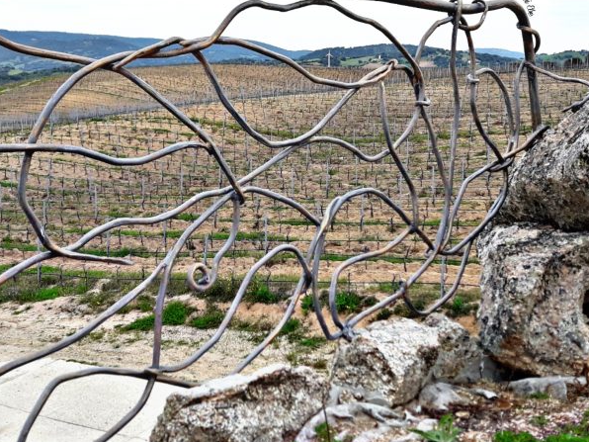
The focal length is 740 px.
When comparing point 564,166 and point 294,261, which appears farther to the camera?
point 294,261

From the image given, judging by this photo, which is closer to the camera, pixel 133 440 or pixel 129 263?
pixel 129 263

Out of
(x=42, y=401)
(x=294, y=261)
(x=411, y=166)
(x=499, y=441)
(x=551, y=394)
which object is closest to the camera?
(x=42, y=401)

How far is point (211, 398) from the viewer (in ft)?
9.47

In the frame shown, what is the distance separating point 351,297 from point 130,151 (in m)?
19.8

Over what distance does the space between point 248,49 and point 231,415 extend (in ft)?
4.59

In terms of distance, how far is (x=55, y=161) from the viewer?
2402 centimetres

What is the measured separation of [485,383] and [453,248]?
2.42 feet

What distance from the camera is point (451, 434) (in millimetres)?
3065

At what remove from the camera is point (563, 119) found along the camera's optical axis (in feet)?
15.1

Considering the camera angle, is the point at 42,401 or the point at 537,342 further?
the point at 537,342

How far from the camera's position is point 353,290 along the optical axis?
1024cm

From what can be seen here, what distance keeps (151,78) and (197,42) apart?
5719 centimetres

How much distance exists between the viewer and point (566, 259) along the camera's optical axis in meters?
3.92

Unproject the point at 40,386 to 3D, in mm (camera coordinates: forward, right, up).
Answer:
(6509, -2213, -1430)

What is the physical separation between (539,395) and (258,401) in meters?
1.43

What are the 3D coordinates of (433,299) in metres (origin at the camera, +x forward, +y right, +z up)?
(8.76, 1.61, -0.90)

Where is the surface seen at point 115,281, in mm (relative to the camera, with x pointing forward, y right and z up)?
(11470, -2765, -924)

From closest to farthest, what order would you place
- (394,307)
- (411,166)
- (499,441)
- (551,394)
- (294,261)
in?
(499,441)
(551,394)
(394,307)
(294,261)
(411,166)

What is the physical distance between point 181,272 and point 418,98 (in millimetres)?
8985

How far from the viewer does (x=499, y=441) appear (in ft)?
9.93

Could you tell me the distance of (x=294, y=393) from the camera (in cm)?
310

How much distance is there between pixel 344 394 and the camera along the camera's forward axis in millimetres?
3343
